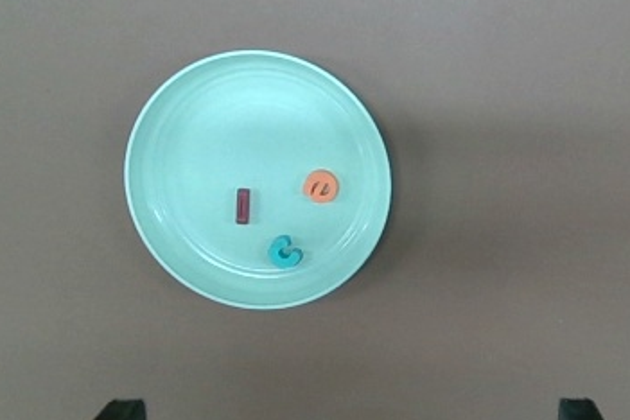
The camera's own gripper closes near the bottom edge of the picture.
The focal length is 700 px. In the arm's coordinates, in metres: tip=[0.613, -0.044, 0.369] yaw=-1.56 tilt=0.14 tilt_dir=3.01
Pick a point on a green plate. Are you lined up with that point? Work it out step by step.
Green plate: at (255, 121)
Spot straight below the gripper: (394, 122)
Error right in the picture: about -0.104 m
Error up in the picture: about 0.004 m
Picture right, in the arm's axes = (cos(yaw), sin(yaw)) = (cos(-1.56), sin(-1.56)) = (0.011, -1.000)
Picture up, in the arm's axes = (-sin(yaw), cos(yaw)) = (1.000, 0.011)
Move = error right * picture right + error up * picture up = -0.104 * (0.011, -1.000) + 0.004 * (1.000, 0.011) = (0.003, 0.104) m
New position = tip + move = (0.613, -0.044) + (0.003, 0.104) = (0.616, 0.060) m
Distance to move = sqrt(0.003^2 + 0.104^2) = 0.104 m
Lined up (within 0.02 m)? 0.104 >= 0.02, so no
